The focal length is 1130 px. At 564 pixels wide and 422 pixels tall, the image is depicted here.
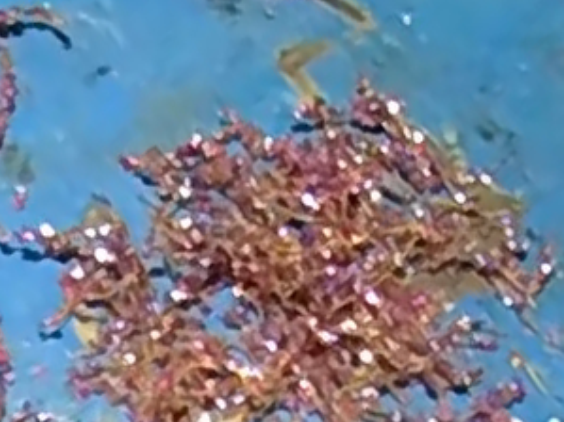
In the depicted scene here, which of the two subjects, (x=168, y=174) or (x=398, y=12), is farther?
(x=398, y=12)

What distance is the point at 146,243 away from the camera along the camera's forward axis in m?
0.458

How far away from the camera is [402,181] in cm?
49.7

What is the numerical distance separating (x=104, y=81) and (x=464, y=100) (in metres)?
0.172

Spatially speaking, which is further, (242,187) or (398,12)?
(398,12)

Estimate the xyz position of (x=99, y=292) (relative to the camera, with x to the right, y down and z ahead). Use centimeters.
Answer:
(-7.1, 3.2, 43.2)

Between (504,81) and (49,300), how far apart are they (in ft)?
0.832

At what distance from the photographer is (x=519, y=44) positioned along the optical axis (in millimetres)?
584

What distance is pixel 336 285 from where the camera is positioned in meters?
0.445

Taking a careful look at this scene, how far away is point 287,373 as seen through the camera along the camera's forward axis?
1.373ft

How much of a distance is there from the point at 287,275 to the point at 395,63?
0.166 m

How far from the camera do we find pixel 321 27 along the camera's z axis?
1.861ft

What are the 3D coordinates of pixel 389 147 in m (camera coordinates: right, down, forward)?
(0.047, -0.028, 0.508)

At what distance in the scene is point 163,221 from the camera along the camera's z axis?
0.466m

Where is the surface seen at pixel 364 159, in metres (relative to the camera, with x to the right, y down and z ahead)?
(0.036, -0.023, 0.502)

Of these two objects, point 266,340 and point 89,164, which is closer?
point 266,340

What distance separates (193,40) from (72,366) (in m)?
0.199

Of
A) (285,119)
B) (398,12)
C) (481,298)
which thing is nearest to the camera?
(481,298)

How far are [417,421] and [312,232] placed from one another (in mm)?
88

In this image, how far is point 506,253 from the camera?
1.579ft

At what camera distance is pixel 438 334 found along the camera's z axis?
0.443 meters

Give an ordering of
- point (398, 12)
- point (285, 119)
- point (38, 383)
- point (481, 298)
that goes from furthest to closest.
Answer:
point (398, 12)
point (285, 119)
point (481, 298)
point (38, 383)

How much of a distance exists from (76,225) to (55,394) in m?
0.083
